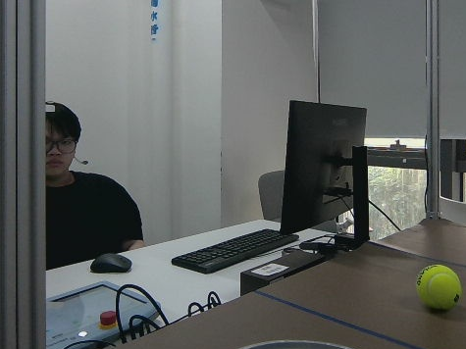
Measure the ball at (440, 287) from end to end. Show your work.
True size: about 6.7 cm
Edge pixels: (416, 287), (461, 287)
Size in the image = 461 - 416 = 45 px
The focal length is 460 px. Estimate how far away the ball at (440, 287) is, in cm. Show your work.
Depth = focal length * true size / size in the image = 460 * 6.7 / 45 = 68.5 cm
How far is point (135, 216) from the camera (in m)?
1.696
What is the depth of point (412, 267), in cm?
93.2
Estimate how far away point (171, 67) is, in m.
2.716
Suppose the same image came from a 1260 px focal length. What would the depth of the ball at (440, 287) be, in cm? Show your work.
Depth = focal length * true size / size in the image = 1260 * 6.7 / 45 = 187.6 cm
